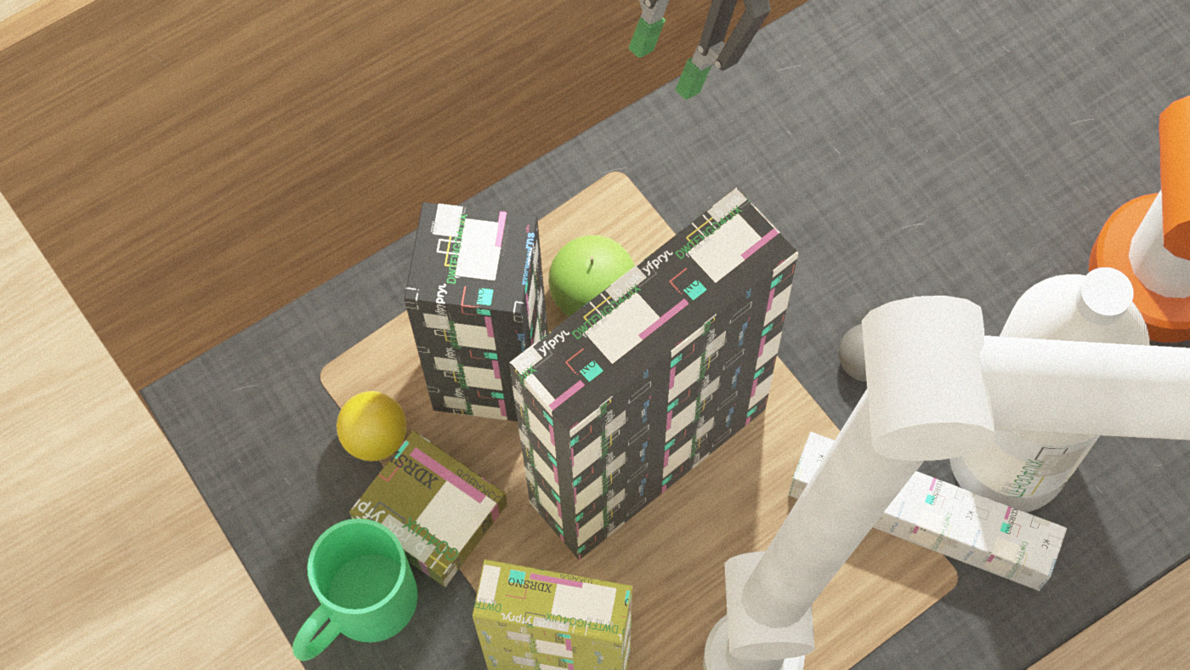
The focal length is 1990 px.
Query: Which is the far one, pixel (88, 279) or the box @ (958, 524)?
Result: pixel (88, 279)
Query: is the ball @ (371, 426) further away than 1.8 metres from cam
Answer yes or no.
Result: no
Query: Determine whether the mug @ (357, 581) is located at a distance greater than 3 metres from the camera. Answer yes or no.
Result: no
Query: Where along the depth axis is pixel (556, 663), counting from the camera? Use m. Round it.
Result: approximately 1.3 metres
